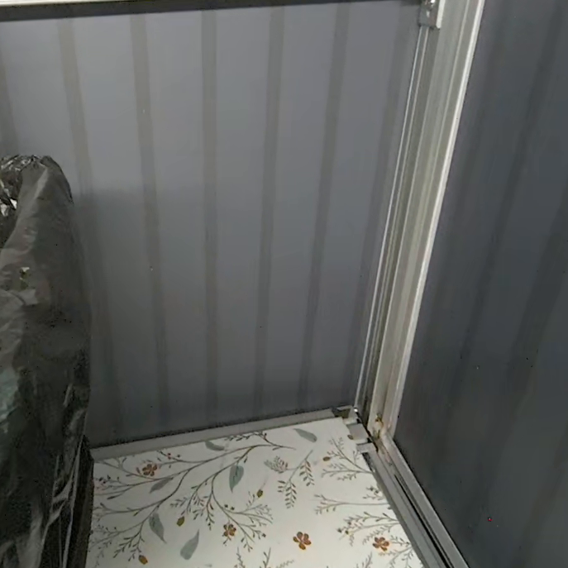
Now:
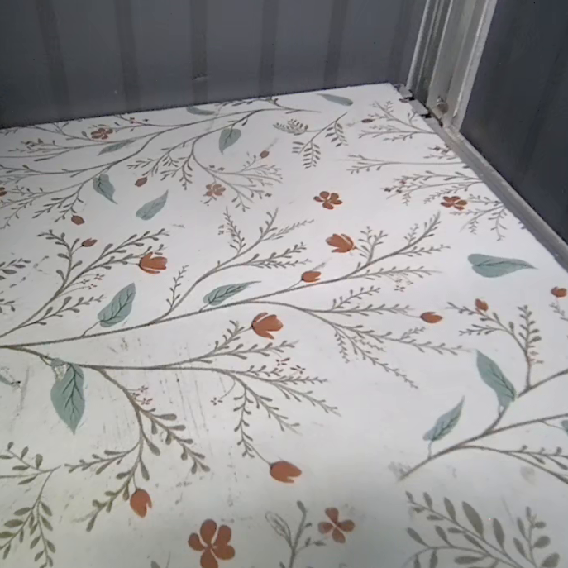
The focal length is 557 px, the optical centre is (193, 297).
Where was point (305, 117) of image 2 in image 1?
[285, 454]
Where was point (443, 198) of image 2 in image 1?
[374, 539]
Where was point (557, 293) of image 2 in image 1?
out of view
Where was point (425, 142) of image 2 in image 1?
[363, 482]
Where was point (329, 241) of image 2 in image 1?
out of view
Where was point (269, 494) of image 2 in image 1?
out of view
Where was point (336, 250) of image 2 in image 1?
out of view
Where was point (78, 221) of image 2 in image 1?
[143, 560]
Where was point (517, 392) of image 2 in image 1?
out of view
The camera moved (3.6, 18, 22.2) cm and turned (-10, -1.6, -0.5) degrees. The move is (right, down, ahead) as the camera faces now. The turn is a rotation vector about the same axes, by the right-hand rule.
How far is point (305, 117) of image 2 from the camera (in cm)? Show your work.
Same point in image 1: (285, 454)
Lens distortion: small, but non-square pixels can throw off triangulation
Depth ≈ 41.6 cm
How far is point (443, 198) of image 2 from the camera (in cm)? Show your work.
Same point in image 1: (374, 539)
Lens distortion: small, but non-square pixels can throw off triangulation
Depth ≈ 33.9 cm
